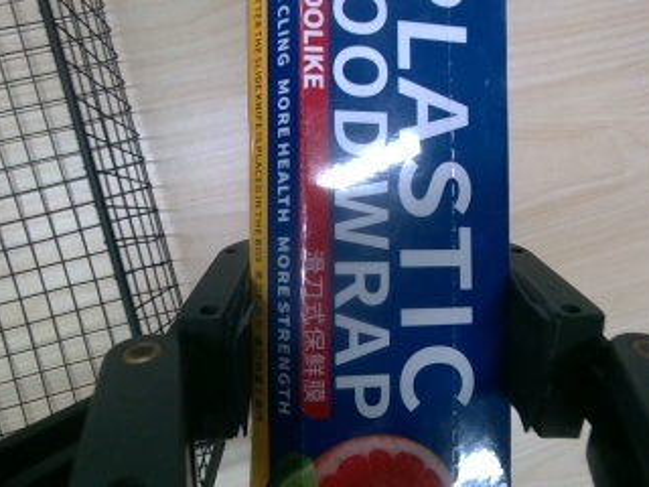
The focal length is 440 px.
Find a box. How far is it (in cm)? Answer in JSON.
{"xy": [378, 72], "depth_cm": 8.2}
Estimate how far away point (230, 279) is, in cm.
8.2
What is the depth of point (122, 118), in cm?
22.0
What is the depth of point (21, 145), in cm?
21.7
